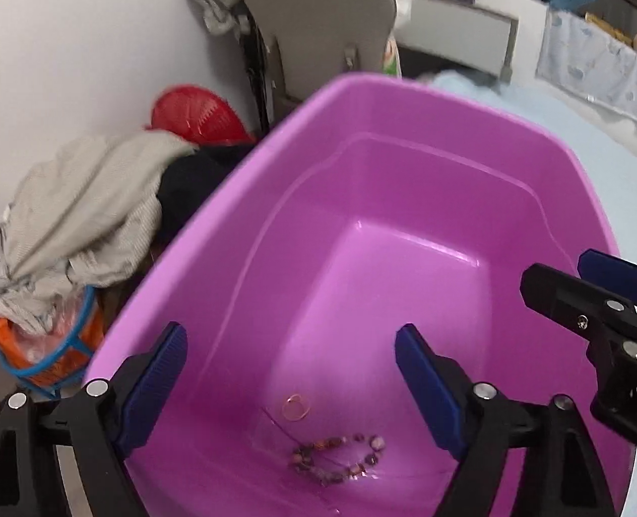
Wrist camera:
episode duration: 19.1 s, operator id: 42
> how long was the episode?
19.1 s
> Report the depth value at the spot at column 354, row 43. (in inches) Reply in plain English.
Looks like 24.1 in.
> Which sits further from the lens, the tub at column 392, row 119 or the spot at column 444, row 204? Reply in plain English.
That's the spot at column 444, row 204.
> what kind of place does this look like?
It looks like a cluttered indoor room with a pale wall.
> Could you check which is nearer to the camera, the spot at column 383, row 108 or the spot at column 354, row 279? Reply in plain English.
The closer one is the spot at column 383, row 108.
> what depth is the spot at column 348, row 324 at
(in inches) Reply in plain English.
The camera is 12.1 in from the spot at column 348, row 324.
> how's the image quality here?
The image is somewhat soft, but the lighting is bright enough to see things clearly.
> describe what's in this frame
Black gripper fingers with dark blue pads reach over a purple-pink plastic tub holding a beaded bracelet and a small ring-like item, with cloth and a basket off to the left.
